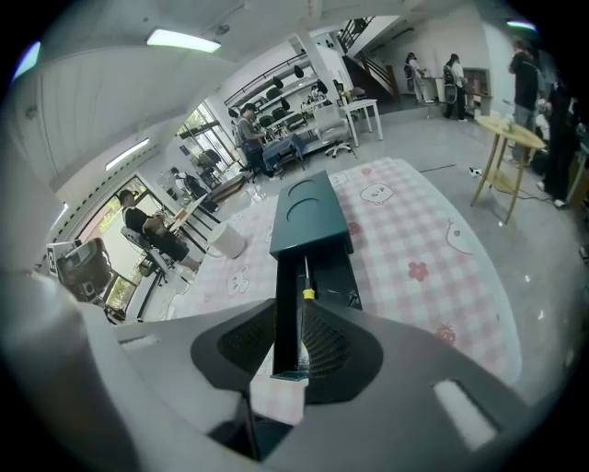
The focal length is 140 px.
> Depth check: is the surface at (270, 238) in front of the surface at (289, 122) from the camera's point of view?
Yep
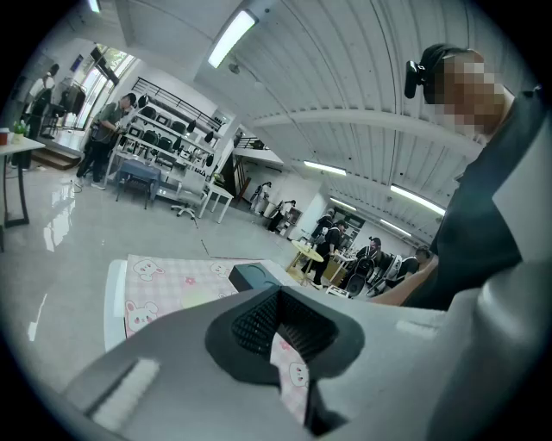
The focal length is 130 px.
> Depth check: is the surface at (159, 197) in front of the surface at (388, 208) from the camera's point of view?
Yep
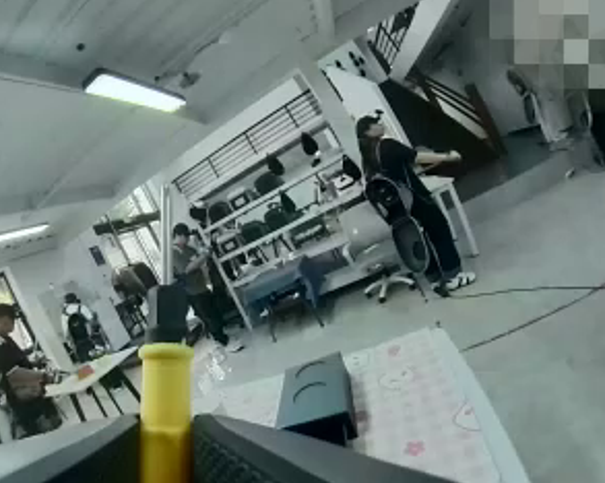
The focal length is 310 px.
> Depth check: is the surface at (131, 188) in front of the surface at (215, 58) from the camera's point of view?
Nope
